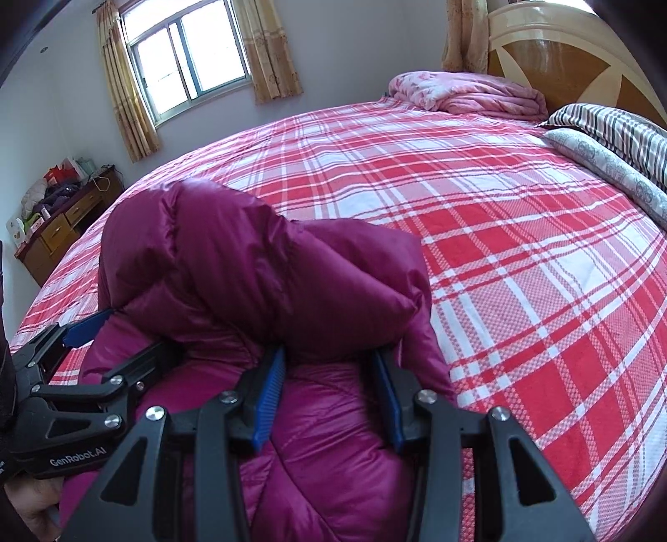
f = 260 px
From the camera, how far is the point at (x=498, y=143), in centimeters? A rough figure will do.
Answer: Around 35 cm.
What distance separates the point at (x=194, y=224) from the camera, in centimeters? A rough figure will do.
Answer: Somewhere near 10 cm.
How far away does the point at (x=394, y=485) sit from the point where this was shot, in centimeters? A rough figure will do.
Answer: 7 cm from the camera.
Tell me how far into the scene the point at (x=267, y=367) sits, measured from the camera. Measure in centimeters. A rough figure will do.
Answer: 10 cm from the camera.
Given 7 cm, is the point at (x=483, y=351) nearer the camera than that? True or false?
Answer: False
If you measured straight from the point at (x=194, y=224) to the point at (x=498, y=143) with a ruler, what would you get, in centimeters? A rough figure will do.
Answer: Estimated: 52 cm.
